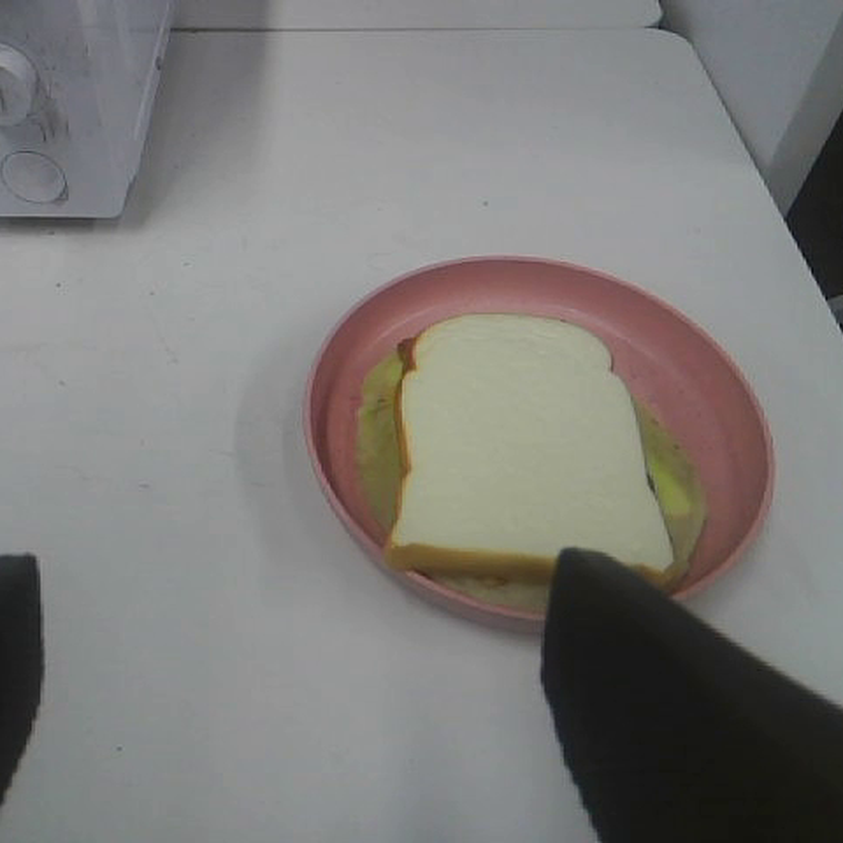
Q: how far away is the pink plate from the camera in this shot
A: The distance between the lens and the pink plate is 43.6 centimeters.
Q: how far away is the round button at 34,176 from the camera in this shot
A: The distance between the lens and the round button at 34,176 is 50.0 centimeters.
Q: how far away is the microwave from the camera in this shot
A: The distance between the lens and the microwave is 44.3 centimeters.
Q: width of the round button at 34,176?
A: Measured across, the round button at 34,176 comes to 3.5 centimeters.
